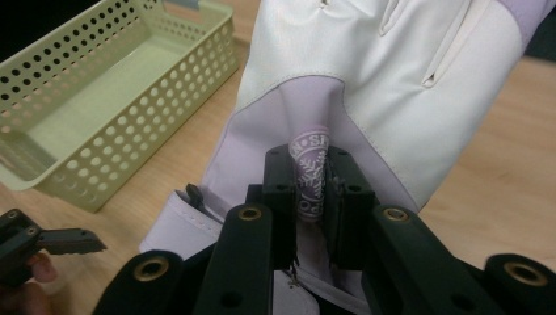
### Along the viewing direction, how far away is the basket at 133,125?
About 11.7 inches.

### What's the range from the camera to pixel 194,71?
About 13.4 inches.

### i need the depth for pixel 354,99
About 4.1 inches.

### what depth is pixel 501,105 at
About 12.8 inches.

### Give me the range from the camera to pixel 412,106.
About 4.1 inches.

### Pixel 30,164 is how far from the camera?
About 13.1 inches.

